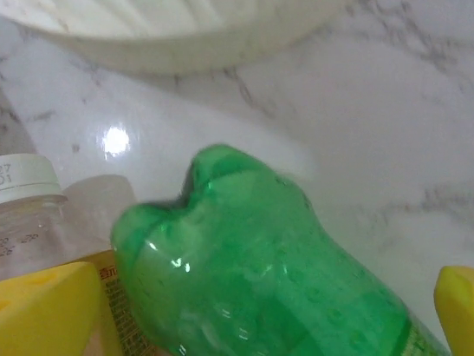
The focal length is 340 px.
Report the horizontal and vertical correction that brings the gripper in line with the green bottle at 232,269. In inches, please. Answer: left 0.3, then up 0.5
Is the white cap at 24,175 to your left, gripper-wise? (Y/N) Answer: Y
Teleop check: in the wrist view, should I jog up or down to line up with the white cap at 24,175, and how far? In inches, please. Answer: up 0.8
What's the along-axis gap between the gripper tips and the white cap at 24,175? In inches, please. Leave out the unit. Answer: 0.9
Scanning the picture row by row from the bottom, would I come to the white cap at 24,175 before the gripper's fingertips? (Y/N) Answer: N
